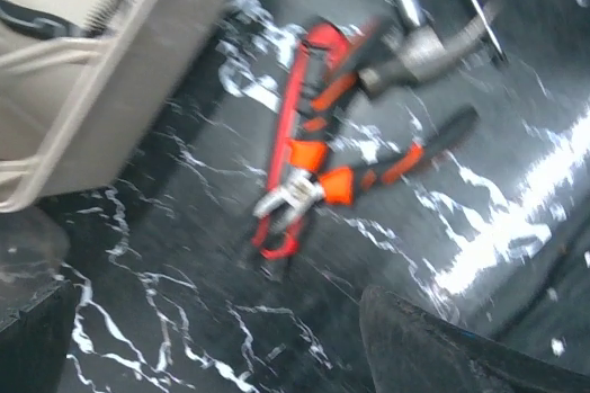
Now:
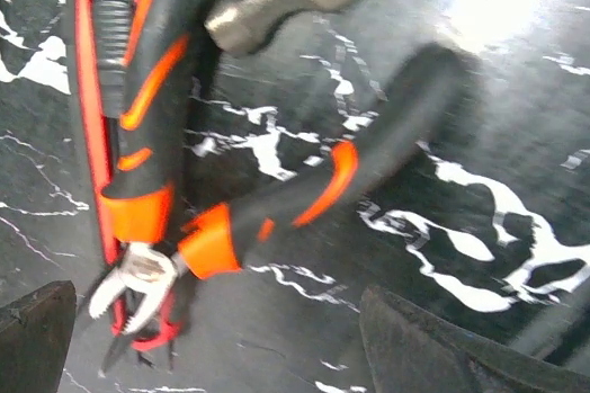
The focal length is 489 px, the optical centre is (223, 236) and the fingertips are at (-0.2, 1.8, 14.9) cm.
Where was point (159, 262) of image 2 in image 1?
[308, 187]
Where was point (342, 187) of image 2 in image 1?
[413, 159]
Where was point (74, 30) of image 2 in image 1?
[291, 69]
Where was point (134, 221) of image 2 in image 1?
[303, 156]
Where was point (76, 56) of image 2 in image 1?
[286, 82]
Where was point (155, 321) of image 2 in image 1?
[286, 236]
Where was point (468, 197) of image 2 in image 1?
[476, 191]
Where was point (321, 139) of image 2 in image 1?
[400, 148]
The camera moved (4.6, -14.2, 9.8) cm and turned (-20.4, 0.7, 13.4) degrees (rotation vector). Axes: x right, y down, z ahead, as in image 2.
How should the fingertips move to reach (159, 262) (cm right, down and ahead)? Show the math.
Same point in image 1: (308, 187)
Lens distortion: small
Corrected for the turn = (308, 187) rotated by (20.4, -0.7, -13.4) degrees = (274, -23)
Parallax in y = -23 - 262 = -285 px
Pixels from centre = -23 - 236 = -259 px
Depth = (focal length · move down - pixels from centre · move ahead) / parallax = (489 · (-14.2) - (-259) · 9.8) / (-285) = (-6943.8 - (-2538.2)) / (-285) = -4405.6 / (-285) = 15.5 cm
Right of the camera = (x - centre x) · depth / focal length = (159 - 223) · 15.5 / 489 = -2.0 cm
Down from the camera = (y - centre y) · depth / focal length = (262 - 236) · 15.5 / 489 = 0.8 cm
From the fingertips = (right, down, depth) - fingertips = (-2.0, 0.8, 15.5) - (-0.2, 1.8, 14.9) = (-1.8, -1.0, 0.6) cm
Between the fingers? maybe
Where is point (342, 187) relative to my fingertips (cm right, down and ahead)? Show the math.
Same point in image 1: (413, 159)
Lens distortion: small
Corrected for the turn = (413, 159) rotated by (20.4, -0.7, -13.4) degrees = (386, -87)
Parallax in y = -87 - 187 = -274 px
Pixels from centre = -87 - 236 = -323 px
Depth = (focal length · move down - pixels from centre · move ahead) / parallax = (489 · (-14.2) - (-323) · 9.8) / (-274) = (-6943.8 - (-3165.4)) / (-274) = -3778.4 / (-274) = 13.8 cm
Right of the camera = (x - centre x) · depth / focal length = (342 - 223) · 13.8 / 489 = 3.4 cm
Down from the camera = (y - centre y) · depth / focal length = (187 - 236) · 13.8 / 489 = -1.4 cm
From the fingertips = (right, down, depth) - fingertips = (3.4, -1.4, 13.8) - (-0.2, 1.8, 14.9) = (3.6, -3.2, -1.1) cm
Between the fingers? no
